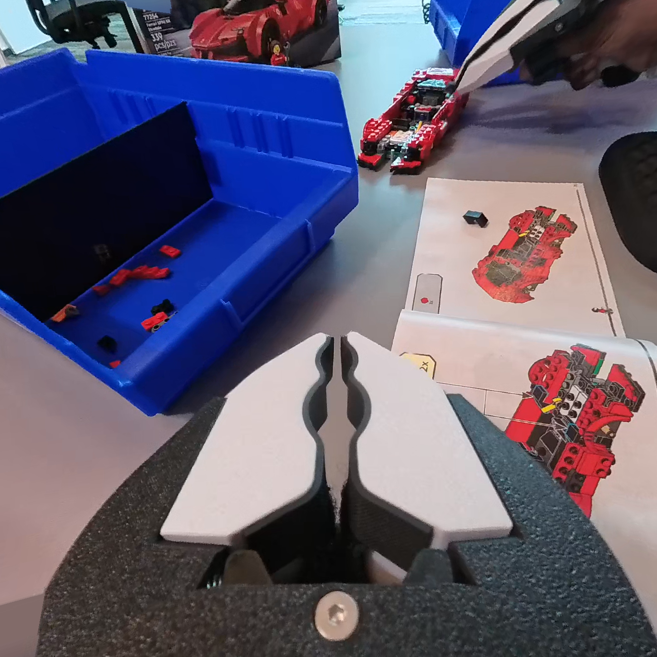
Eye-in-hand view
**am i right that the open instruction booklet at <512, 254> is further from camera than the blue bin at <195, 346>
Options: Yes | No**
Yes

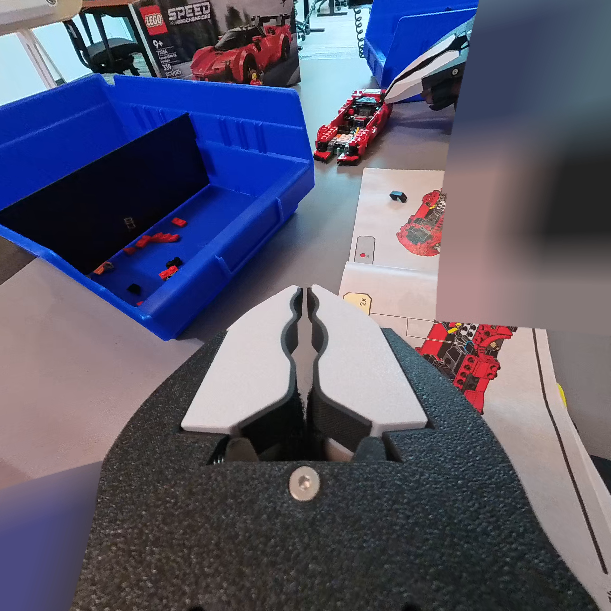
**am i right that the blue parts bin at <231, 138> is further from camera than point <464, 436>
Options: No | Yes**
Yes

